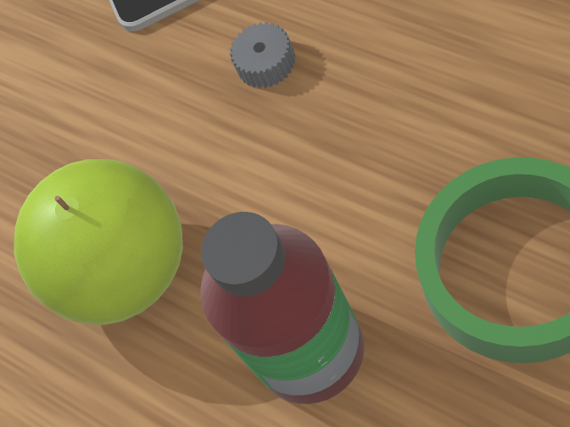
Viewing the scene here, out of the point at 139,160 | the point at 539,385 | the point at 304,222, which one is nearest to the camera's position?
the point at 539,385

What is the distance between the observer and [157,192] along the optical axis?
47.9 centimetres

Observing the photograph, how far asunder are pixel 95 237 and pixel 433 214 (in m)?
0.158

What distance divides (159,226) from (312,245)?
94 mm

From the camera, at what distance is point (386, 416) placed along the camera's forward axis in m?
0.458

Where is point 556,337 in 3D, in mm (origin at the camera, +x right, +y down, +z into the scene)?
(117, 54, 431)

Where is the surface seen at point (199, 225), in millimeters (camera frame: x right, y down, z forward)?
(-45, 7, 527)

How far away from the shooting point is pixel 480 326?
44.1 centimetres

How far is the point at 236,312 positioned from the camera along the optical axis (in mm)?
390

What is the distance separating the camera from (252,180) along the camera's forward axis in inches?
20.91

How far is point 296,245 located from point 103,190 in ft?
0.369

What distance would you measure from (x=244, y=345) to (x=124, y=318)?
0.105m

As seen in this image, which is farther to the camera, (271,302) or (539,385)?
(539,385)

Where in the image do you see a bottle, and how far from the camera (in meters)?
(280, 307), 0.388 meters

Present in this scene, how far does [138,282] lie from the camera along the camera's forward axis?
1.524ft

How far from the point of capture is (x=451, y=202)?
471 millimetres

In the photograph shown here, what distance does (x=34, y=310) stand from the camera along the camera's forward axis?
1.733 feet

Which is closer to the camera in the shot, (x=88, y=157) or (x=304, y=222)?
(x=304, y=222)

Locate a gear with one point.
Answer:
(263,55)
